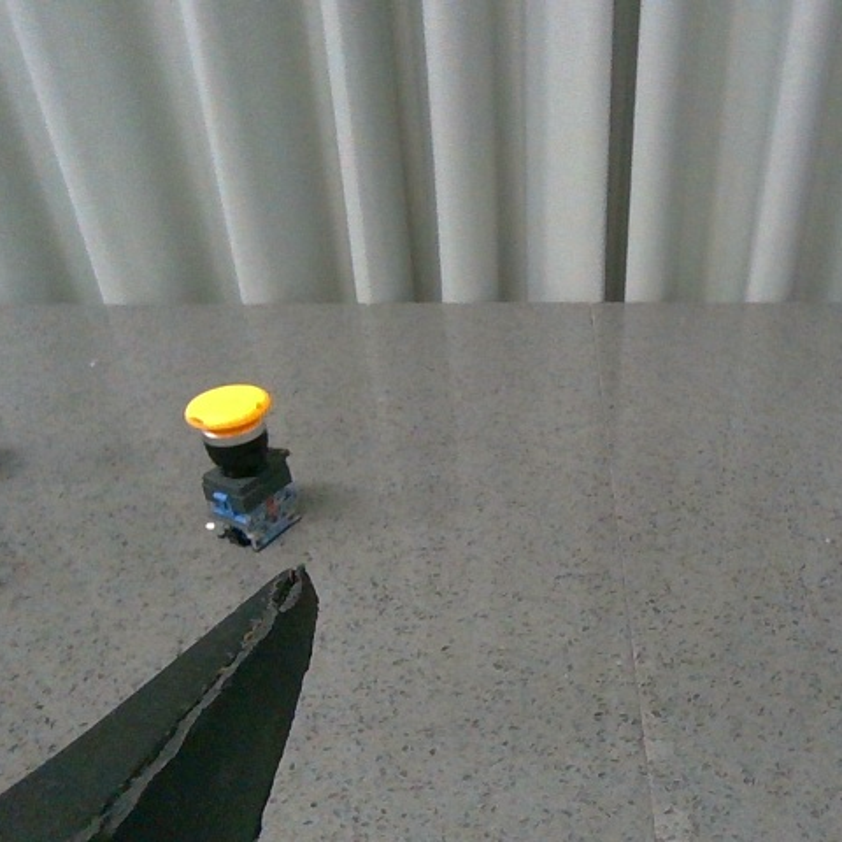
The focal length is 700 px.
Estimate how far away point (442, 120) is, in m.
0.60
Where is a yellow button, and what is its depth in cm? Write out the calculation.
Location: (228, 411)
Edge pixels: (185, 410), (267, 410)
Apparent span = 267 − 185 = 82 px
Physical span ≈ 3.8 cm
Distance from the camera = focal length × physical span ÷ apparent span = 700 × 3.8 ÷ 82 = 32.4 cm
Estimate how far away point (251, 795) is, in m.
0.08
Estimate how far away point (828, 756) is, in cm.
25.3
